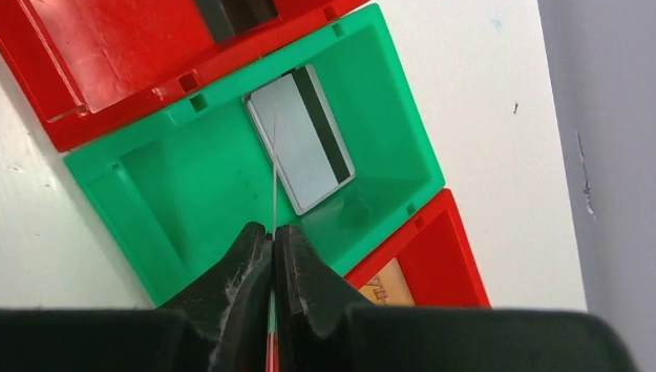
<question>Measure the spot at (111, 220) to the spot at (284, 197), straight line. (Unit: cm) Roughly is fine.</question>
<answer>12 centimeters</answer>
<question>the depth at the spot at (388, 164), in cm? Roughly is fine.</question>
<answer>30 centimeters</answer>
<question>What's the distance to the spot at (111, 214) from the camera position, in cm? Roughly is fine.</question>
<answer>21 centimeters</answer>
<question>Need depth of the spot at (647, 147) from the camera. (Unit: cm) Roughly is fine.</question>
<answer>49 centimeters</answer>
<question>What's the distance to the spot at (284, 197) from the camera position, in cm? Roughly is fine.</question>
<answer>31 centimeters</answer>
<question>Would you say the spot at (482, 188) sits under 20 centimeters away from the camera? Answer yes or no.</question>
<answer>no</answer>
